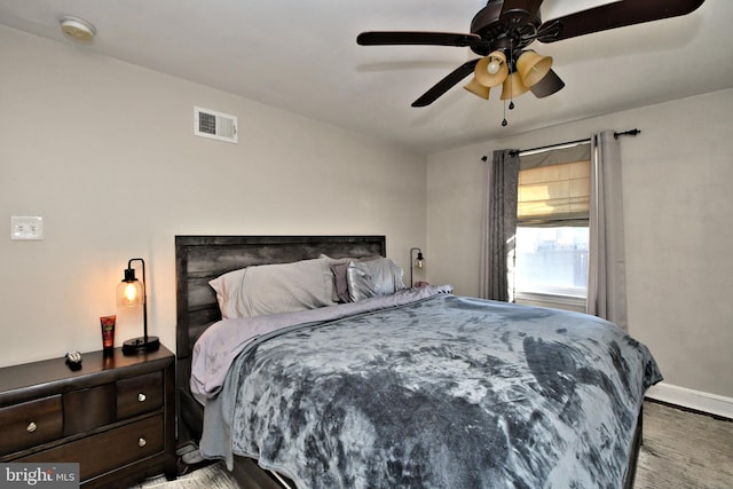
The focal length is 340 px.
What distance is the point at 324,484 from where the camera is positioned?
1.09 m

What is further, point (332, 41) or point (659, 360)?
point (659, 360)

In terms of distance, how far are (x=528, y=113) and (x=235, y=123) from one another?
2.46 m

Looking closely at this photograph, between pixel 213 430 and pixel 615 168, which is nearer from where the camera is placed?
pixel 213 430

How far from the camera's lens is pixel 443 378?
1.16 m

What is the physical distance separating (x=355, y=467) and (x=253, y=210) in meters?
2.05

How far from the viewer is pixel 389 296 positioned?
261 centimetres

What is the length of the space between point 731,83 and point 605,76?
969mm

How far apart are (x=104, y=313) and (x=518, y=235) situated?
3533 millimetres

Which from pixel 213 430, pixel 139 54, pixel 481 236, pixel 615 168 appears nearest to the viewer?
pixel 213 430

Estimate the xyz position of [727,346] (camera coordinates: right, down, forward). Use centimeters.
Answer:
(271, 76, 253)

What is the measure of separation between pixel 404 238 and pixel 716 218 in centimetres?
264

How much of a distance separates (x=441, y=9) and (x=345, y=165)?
71.8 inches

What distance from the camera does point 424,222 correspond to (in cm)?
430

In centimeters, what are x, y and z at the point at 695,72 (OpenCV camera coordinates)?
(221, -115, 227)

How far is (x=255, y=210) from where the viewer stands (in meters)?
2.64

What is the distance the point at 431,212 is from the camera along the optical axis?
14.1ft

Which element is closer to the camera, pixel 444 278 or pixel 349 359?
pixel 349 359

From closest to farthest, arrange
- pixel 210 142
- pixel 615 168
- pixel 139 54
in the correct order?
pixel 139 54 < pixel 210 142 < pixel 615 168

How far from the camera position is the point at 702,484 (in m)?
1.78

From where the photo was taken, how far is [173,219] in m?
2.23

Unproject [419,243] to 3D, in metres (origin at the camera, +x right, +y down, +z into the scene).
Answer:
(0.67, -0.01, 4.23)

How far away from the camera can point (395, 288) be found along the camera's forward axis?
2891 millimetres
